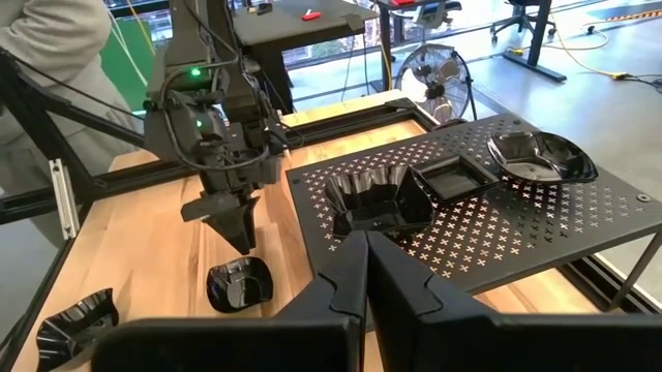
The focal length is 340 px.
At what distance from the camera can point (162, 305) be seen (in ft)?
1.54

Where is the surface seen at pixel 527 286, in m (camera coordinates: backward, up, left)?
(-0.425, -0.128, -0.241)

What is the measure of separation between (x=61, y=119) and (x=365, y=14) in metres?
0.91

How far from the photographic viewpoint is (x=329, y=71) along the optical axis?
356.2 cm

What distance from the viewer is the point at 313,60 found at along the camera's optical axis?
3525 mm

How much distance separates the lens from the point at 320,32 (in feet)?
3.54

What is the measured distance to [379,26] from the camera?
2504 mm

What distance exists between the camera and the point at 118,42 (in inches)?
103.87

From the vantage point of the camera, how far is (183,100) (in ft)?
1.27

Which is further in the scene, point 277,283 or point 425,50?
point 425,50

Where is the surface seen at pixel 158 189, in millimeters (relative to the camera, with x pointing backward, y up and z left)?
(-698, -6, 375)

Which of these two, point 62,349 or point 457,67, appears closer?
point 62,349

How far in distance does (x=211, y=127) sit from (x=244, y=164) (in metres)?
0.06

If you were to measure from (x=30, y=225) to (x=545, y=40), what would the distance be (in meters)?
4.19

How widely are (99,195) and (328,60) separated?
10.308 ft

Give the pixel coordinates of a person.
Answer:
[47, 62]

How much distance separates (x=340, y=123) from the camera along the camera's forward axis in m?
0.81

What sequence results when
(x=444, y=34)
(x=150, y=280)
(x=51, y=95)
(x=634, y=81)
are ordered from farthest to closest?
(x=444, y=34), (x=634, y=81), (x=51, y=95), (x=150, y=280)
